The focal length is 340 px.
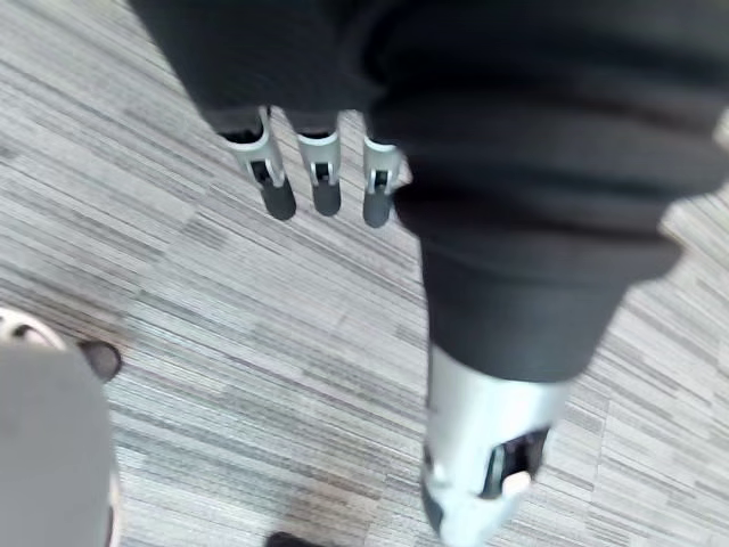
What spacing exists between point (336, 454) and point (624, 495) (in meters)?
0.608

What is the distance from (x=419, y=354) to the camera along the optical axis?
62.8 cm

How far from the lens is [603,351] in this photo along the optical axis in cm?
72.9

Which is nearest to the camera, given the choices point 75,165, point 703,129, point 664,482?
point 703,129

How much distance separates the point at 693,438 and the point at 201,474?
101.2cm

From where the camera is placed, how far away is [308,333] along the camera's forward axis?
56.6cm

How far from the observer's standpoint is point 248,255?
0.552m

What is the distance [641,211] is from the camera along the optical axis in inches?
1.82

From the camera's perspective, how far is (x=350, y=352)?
1.918ft

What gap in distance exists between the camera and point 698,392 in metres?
0.800

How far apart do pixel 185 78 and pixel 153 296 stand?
0.525 metres

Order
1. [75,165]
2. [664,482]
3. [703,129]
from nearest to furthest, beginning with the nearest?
[703,129], [75,165], [664,482]

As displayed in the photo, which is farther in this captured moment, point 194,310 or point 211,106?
point 194,310

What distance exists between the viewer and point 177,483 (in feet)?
1.588

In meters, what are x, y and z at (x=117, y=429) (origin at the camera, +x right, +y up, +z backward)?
(-0.349, -0.195, -0.470)

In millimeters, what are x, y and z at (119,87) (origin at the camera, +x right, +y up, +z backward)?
(-387, 300, -522)

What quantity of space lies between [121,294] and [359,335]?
1.166ft

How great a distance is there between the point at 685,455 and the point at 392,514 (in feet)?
2.262

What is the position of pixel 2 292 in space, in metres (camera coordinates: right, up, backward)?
(-0.481, -0.009, -0.442)

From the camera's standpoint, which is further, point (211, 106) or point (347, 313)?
point (347, 313)

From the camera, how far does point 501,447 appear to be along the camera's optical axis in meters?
0.055

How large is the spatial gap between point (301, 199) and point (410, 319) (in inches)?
11.25

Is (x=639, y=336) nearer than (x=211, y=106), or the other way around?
(x=211, y=106)
